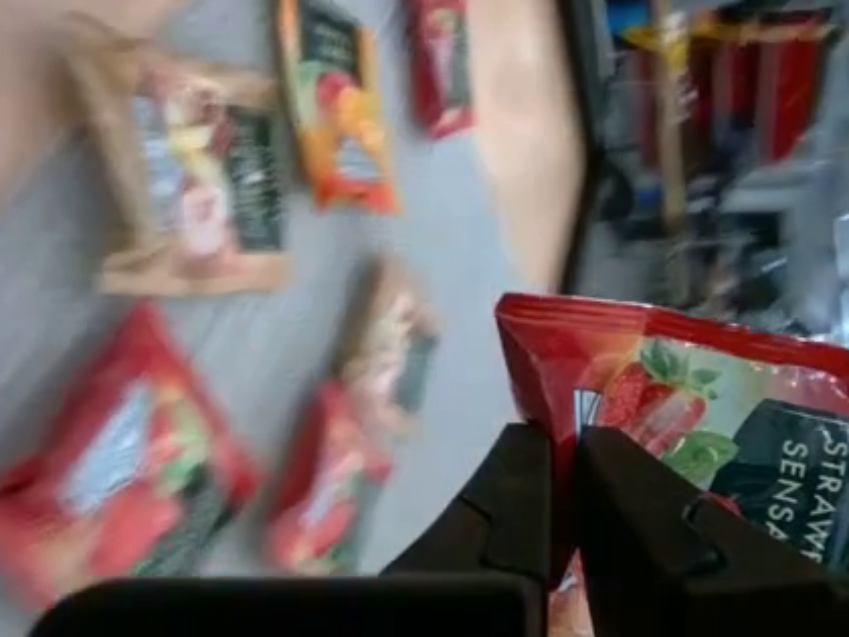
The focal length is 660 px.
Question: The arm sets a ruler down so it separates the red strawberry packet at (x=112, y=506) from the red tea packet at (x=340, y=466). Which side of the ruler is the red tea packet at (x=340, y=466) on in the image, left or right?
Answer: right

Question: If this photo were flipped vertically, which side of the red strawberry packet at (x=112, y=506) would the red tea packet at (x=340, y=466) appear on, left or right?
Answer: right

